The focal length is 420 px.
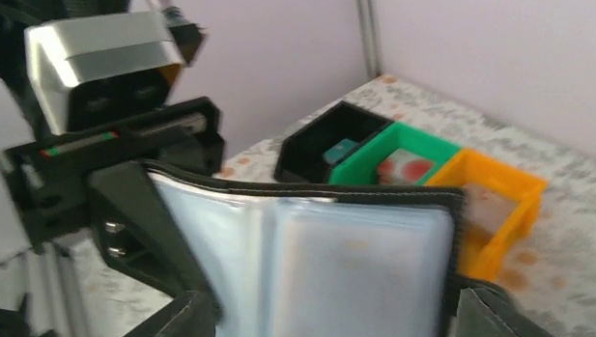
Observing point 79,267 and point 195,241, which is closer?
point 195,241

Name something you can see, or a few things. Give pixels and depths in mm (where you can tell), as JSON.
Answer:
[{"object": "small teal card", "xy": [342, 152]}, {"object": "whitish-and-red card", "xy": [404, 166], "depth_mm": 615}]

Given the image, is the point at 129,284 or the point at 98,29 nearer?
the point at 98,29

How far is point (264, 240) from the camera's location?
0.150m

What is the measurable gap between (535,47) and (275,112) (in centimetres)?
49.4

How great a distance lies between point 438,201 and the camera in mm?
144

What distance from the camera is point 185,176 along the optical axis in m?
0.177

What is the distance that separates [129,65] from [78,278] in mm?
618

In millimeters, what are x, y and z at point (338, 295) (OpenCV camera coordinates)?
(14, 42, 138)

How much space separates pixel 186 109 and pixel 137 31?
0.076 meters

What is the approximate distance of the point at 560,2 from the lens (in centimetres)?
51.9

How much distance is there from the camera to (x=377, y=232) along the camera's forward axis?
0.135 meters

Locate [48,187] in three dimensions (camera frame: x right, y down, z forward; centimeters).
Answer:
(-10.0, 0.8, 17.5)

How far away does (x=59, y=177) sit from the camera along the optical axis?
175 mm

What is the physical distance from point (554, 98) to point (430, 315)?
1.986 feet

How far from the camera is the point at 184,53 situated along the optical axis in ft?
0.530

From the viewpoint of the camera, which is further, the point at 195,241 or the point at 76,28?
the point at 195,241

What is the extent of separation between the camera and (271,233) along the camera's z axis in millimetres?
148
